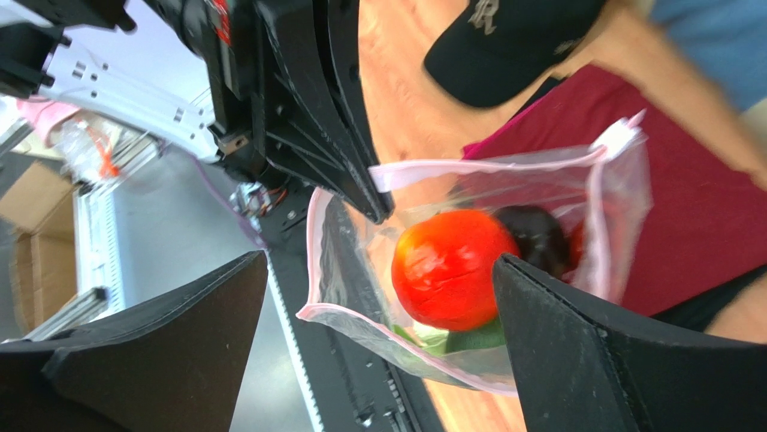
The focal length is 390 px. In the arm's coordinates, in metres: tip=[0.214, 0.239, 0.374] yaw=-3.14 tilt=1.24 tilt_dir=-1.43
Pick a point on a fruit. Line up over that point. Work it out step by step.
Fruit: at (534, 227)
Going straight down, the gripper lands at: (495, 319)
Error right in the picture ≈ 0.057 m
Error up in the picture ≈ 0.051 m
Picture right, in the arm's axes = (cos(yaw), sin(yaw)) = (cos(-3.14), sin(-3.14)) = (-1.000, -0.002)
Picture up, in the arm's axes = (-sin(yaw), cos(yaw)) = (0.002, -1.000)
Move = error right × picture right + error up × picture up = 0.057 × (-1.000, -0.002) + 0.051 × (0.002, -1.000) = (-0.057, -0.051) m
Goal = tip + move = (0.214, 0.239) + (-0.057, -0.051) = (0.157, 0.188) m
Length of the move = √((-0.057)² + (-0.051)²) = 0.076 m
Already lined up (within 0.02 m)? 0.076 ≥ 0.02, so no
